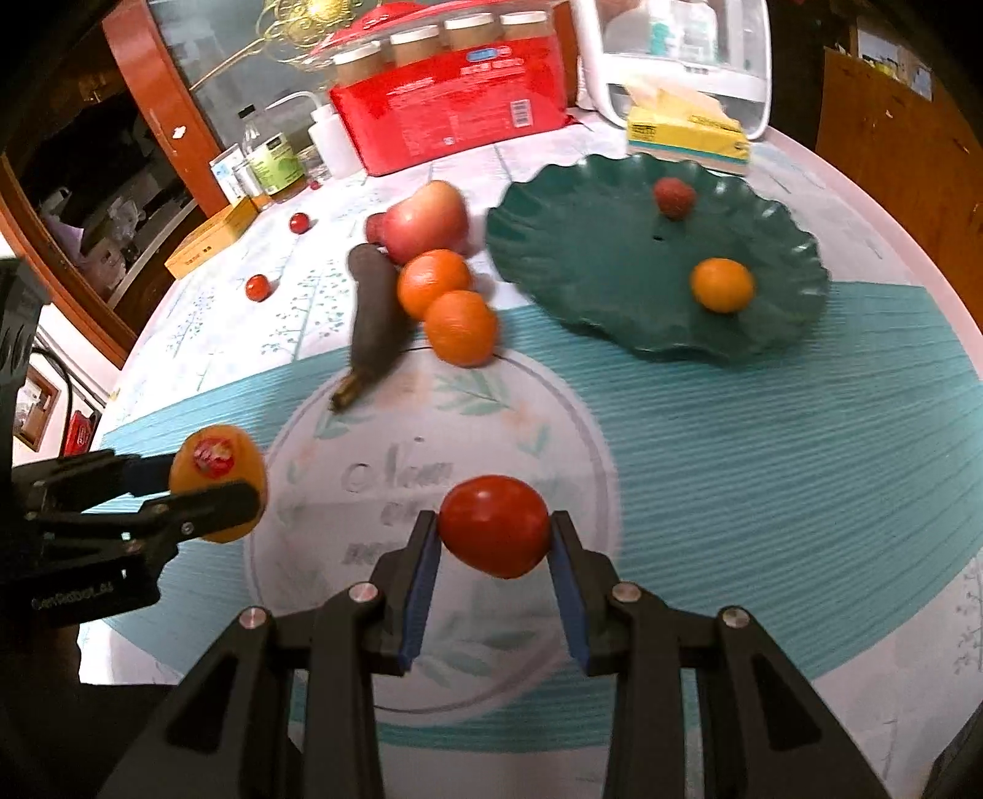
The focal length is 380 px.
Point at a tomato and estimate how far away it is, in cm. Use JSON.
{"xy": [493, 533], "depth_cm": 10.2}
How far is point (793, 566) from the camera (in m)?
0.117
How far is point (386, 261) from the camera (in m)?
0.231
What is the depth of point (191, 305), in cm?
38.0
